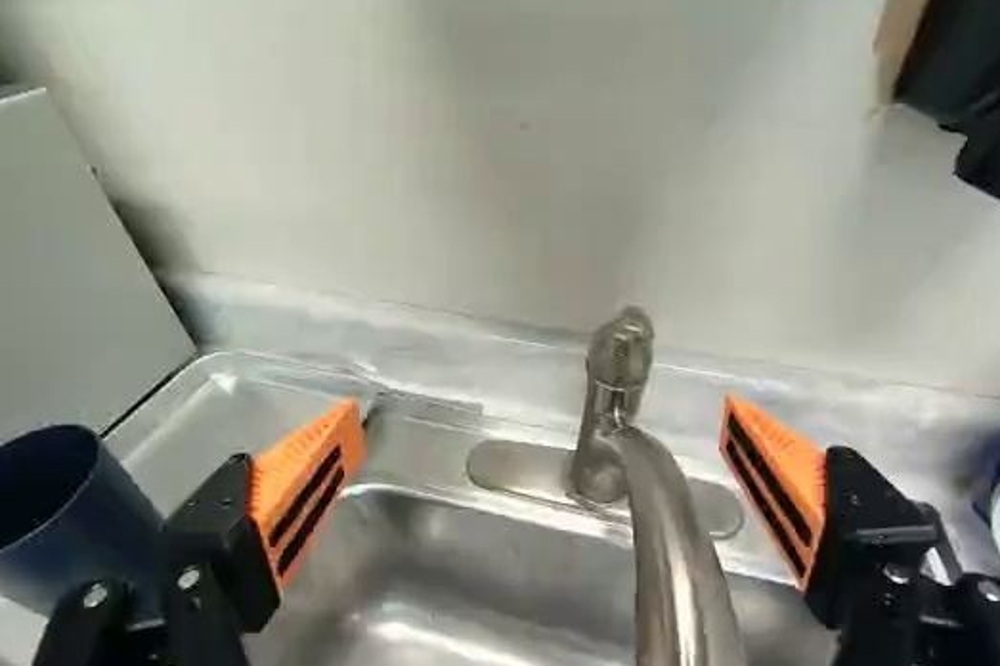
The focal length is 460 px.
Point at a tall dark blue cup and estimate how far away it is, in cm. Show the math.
Pixel: (12, 506)
Edge pixels: (43, 429), (43, 613)
Span in pixels = 613 − 429 = 184 px
Actual span ≈ 10.7 cm
Depth = focal length × actual span / span in pixels = 460 × 10.7 / 184 = 26.8 cm
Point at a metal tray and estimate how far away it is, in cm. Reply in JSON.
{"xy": [238, 400], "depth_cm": 52.8}
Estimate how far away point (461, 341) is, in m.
0.487
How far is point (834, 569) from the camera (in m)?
0.114
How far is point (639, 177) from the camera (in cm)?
36.2
